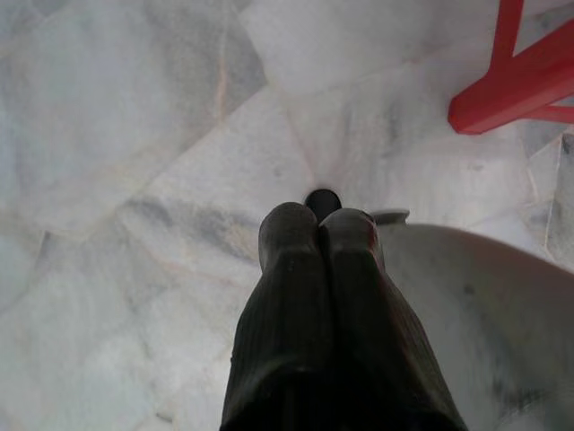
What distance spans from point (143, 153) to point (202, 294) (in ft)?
0.885

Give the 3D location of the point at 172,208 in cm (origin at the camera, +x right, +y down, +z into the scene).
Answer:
(-20.8, -1.3, 64.4)

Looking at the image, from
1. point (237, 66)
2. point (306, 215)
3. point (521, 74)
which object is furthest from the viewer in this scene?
point (237, 66)

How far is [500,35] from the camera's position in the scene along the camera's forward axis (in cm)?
53.1

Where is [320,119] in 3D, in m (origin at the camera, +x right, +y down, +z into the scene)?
(0.053, -0.168, 0.635)

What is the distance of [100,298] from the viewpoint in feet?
2.145

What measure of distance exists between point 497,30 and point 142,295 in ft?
2.358

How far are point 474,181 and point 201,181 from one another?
1.590 ft

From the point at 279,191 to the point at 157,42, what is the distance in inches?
13.19

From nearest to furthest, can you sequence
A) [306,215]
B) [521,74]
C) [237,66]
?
[306,215] → [521,74] → [237,66]

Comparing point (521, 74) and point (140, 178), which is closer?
point (521, 74)

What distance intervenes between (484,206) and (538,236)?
115 millimetres

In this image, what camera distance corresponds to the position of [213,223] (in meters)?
0.645

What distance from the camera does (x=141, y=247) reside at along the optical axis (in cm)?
64.8

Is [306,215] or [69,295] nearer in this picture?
[306,215]

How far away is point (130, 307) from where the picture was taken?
25.77 inches

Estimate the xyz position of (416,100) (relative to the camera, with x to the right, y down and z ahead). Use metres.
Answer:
(0.221, -0.203, 0.636)

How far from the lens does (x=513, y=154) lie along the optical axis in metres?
0.646

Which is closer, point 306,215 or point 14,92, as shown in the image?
point 306,215

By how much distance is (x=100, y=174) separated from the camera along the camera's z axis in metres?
0.642

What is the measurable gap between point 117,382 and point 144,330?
110 millimetres

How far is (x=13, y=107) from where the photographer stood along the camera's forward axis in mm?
638

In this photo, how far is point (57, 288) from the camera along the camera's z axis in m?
0.653
